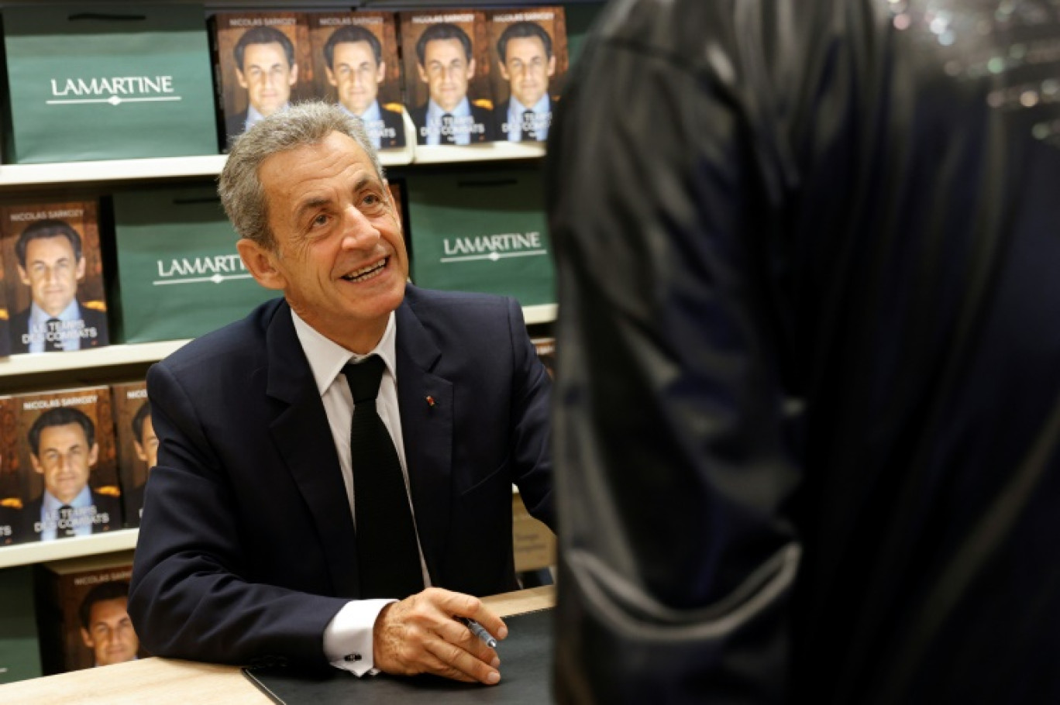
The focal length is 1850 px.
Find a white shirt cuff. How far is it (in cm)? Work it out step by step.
Location: (353, 636)
Edge pixels: (345, 670), (363, 600)
Size in the image = sqrt((363 - 345)^2 + (670 - 600)^2) = 72 px
True size ≈ 7.5 cm
Distance = focal length * true size / size in the image = 1850 * 7.5 / 72 = 192.7 cm
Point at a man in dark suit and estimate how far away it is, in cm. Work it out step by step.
Location: (299, 438)
Edge pixels: (333, 662), (342, 111)
Size in the image = sqrt((342 - 333)^2 + (662 - 111)^2) = 551 px
True size ≈ 67.7 cm
Distance = focal length * true size / size in the image = 1850 * 67.7 / 551 = 227.3 cm
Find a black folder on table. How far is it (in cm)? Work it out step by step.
Location: (429, 688)
Edge pixels: (266, 694), (550, 662)
Size in the image = sqrt((550 - 266)^2 + (694 - 662)^2) = 286 px
True size ≈ 28.9 cm
Distance = focal length * true size / size in the image = 1850 * 28.9 / 286 = 186.9 cm
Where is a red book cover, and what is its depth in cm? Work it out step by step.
Location: (67, 463)
Edge pixels: (65, 389), (70, 535)
Size in the image = sqrt((70 - 65)^2 + (535 - 389)^2) = 146 px
True size ≈ 22.1 cm
Distance = focal length * true size / size in the image = 1850 * 22.1 / 146 = 280.0 cm
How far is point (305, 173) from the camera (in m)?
2.304
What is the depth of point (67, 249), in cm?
280.1
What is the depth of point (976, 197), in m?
1.249
